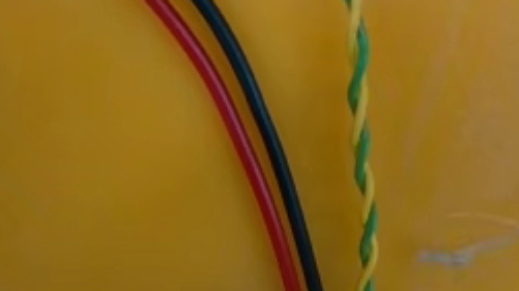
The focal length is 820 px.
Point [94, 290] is 0.0 cm above the table.
